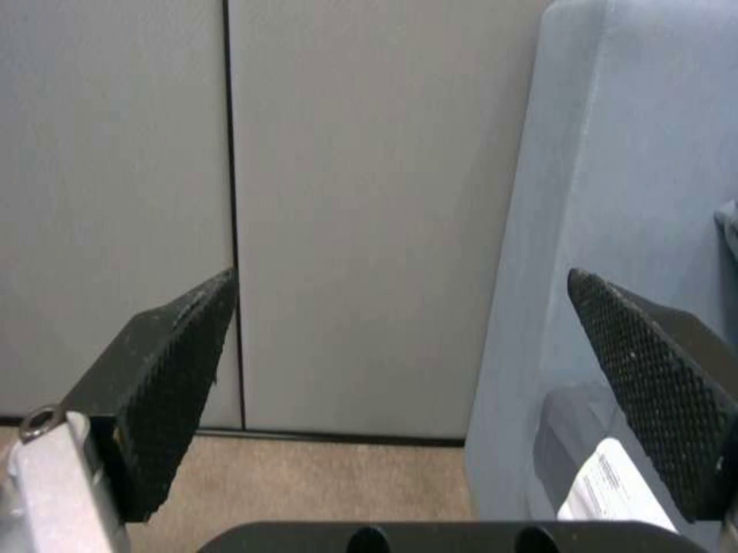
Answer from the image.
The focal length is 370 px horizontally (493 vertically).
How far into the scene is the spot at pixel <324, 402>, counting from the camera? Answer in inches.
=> I'd estimate 27.1 inches.
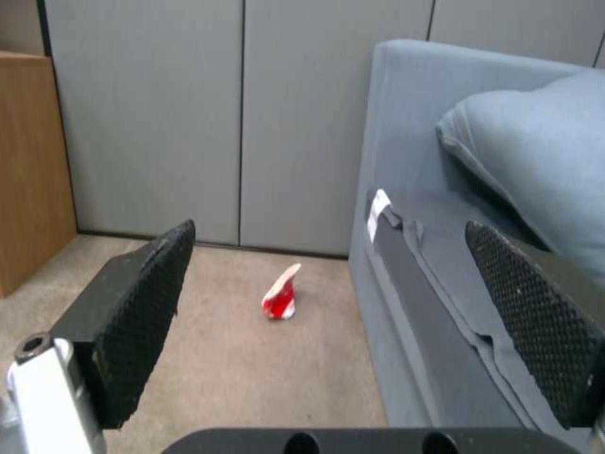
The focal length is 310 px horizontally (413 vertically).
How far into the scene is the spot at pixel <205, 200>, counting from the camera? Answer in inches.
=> I'd estimate 44.6 inches.
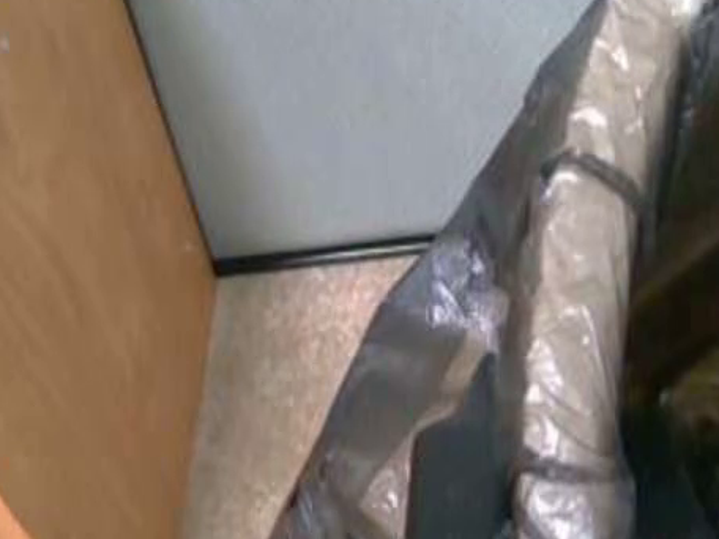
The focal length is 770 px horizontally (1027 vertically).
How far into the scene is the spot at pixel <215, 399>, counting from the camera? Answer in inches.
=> I'd estimate 25.7 inches.
